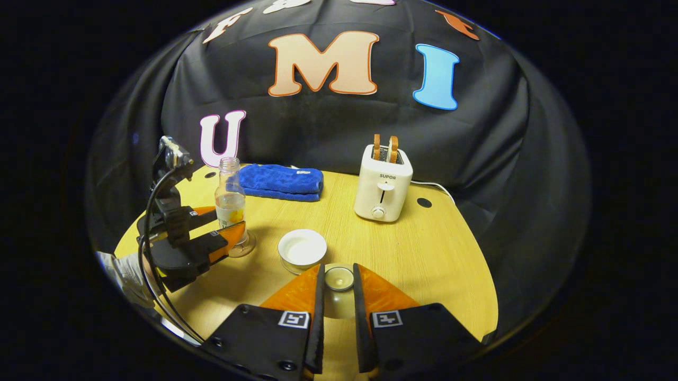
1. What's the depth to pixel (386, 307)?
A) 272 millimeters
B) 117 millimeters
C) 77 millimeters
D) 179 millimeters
C
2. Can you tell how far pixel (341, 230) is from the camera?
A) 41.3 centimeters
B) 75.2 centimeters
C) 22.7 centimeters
A
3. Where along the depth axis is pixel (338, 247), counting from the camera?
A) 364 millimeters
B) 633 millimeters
A
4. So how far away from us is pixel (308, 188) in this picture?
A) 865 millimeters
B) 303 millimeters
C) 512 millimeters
C
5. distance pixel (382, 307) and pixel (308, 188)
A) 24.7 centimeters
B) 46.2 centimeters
B
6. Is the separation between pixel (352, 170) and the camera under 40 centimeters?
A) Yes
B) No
B
